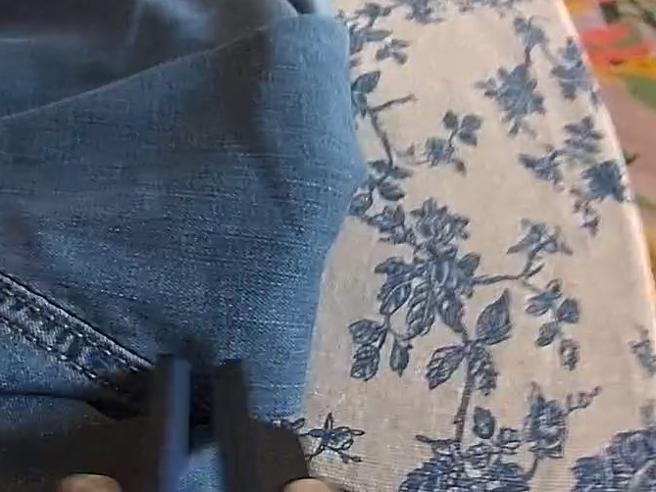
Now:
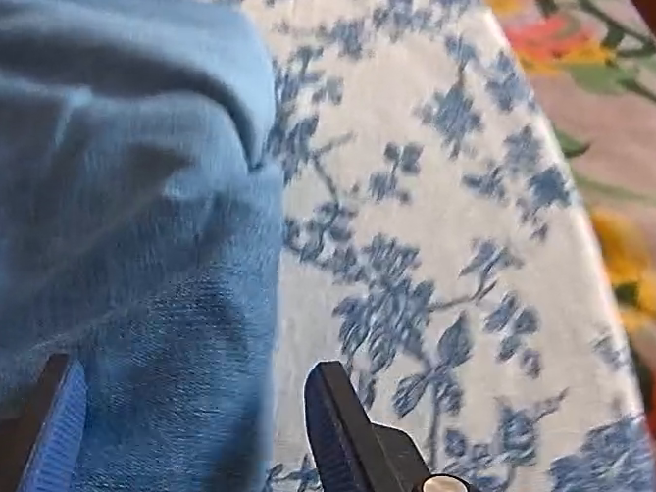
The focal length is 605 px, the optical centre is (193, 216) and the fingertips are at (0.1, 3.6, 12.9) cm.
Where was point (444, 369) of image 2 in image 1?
[481, 345]
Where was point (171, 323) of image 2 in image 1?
[217, 248]
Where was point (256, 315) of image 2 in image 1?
[306, 253]
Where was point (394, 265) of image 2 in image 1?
[442, 232]
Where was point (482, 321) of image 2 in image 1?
[525, 303]
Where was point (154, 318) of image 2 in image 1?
[200, 239]
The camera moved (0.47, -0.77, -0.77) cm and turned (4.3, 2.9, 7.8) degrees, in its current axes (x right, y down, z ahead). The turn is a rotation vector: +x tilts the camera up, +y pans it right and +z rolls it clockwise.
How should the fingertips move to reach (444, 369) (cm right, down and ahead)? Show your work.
Match in image 1: (481, 345)
Lens distortion: too large to triangulate
Estimated depth: about 16.2 cm
Right of the camera: about 7.3 cm
Down from the camera: about 4.4 cm
From the fingertips = (right, down, depth) - fingertips = (7.3, 4.4, 16.2) - (0.1, 3.6, 12.9) = (7.2, 0.8, 3.3) cm
Is that point where the fingertips would close? no
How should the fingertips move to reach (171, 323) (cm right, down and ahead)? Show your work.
Match in image 1: (217, 248)
Lens distortion: small
With the camera's turn undone = (217, 248) rotated by (-4.3, -2.9, -7.8) degrees = (194, 292)
Disparity in y = 292 - 323 = -31 px
Pixels from centre = 292 - 216 = 76 px
Depth = (focal length * move down - pixels from centre * move ahead) / disparity = (605 * (-0.77) - 76 * (-0.77)) / (-31) = (-465.85 - (-58.52)) / (-31) = -407.33 / (-31) = 13.1 cm
Right of the camera = (x - centre x) * depth / focal length = (171 - 193) * 13.1 / 605 = -0.5 cm
Down from the camera = (y - centre y) * depth / focal length = (323 - 216) * 13.1 / 605 = 2.3 cm
From the fingertips = (right, down, depth) - fingertips = (-0.5, 2.3, 13.1) - (0.1, 3.6, 12.9) = (-0.6, -1.3, 0.2) cm
Is that point where the fingertips would close? maybe
